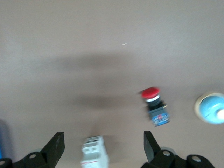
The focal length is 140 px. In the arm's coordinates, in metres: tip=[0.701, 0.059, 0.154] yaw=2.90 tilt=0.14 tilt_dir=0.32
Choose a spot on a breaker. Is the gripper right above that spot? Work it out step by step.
Breaker: pixel (94, 151)
Spot straight below the gripper: (115, 97)
Error right in the picture ≈ -0.045 m
Error up in the picture ≈ -0.115 m
Picture right, in the arm's axes = (cos(yaw), sin(yaw)) = (cos(2.90), sin(2.90)) = (-0.971, 0.239)
Picture up, in the arm's axes = (-sin(yaw), cos(yaw)) = (-0.239, -0.971)
Move = error right * picture right + error up * picture up = -0.045 * (-0.971, 0.239) + (-0.115) * (-0.239, -0.971) = (0.071, 0.101) m
Goal = tip + move = (0.701, 0.059) + (0.071, 0.101) = (0.772, 0.160) m
Distance to move = sqrt(0.071^2 + 0.101^2) = 0.123 m
Lined up (within 0.02 m)? 0.123 >= 0.02, so no
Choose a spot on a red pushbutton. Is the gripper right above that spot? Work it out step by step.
Red pushbutton: pixel (156, 105)
Spot straight below the gripper: (115, 97)
Error right in the picture ≈ 0.088 m
Error up in the picture ≈ -0.008 m
Picture right, in the arm's axes = (cos(yaw), sin(yaw)) = (cos(2.90), sin(2.90)) = (-0.971, 0.239)
Picture up, in the arm's axes = (-sin(yaw), cos(yaw)) = (-0.239, -0.971)
Move = error right * picture right + error up * picture up = 0.088 * (-0.971, 0.239) + (-0.008) * (-0.239, -0.971) = (-0.084, 0.029) m
Goal = tip + move = (0.701, 0.059) + (-0.084, 0.029) = (0.617, 0.088) m
Distance to move = sqrt((-0.084)^2 + 0.029^2) = 0.089 m
Lined up (within 0.02 m)? 0.089 >= 0.02, so no
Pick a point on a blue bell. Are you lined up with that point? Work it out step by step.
Blue bell: pixel (210, 108)
Spot straight below the gripper: (115, 97)
Error right in the picture ≈ 0.195 m
Error up in the picture ≈ -0.013 m
Picture right, in the arm's axes = (cos(yaw), sin(yaw)) = (cos(2.90), sin(2.90)) = (-0.971, 0.239)
Picture up, in the arm's axes = (-sin(yaw), cos(yaw)) = (-0.239, -0.971)
Move = error right * picture right + error up * picture up = 0.195 * (-0.971, 0.239) + (-0.013) * (-0.239, -0.971) = (-0.186, 0.059) m
Goal = tip + move = (0.701, 0.059) + (-0.186, 0.059) = (0.515, 0.118) m
Distance to move = sqrt((-0.186)^2 + 0.059^2) = 0.195 m
Lined up (within 0.02 m)? 0.195 >= 0.02, so no
